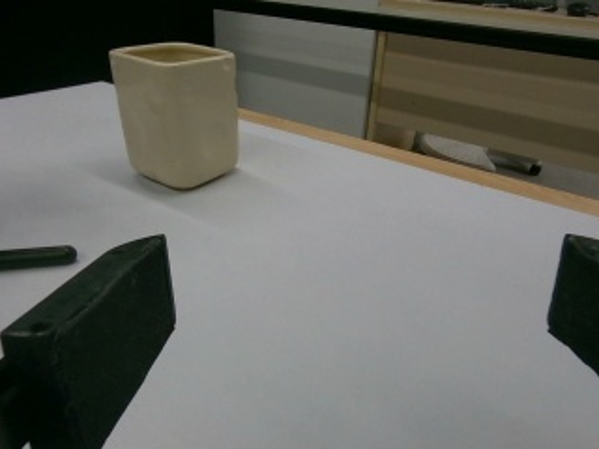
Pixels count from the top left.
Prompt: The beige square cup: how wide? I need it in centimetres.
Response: About 9.4 centimeters

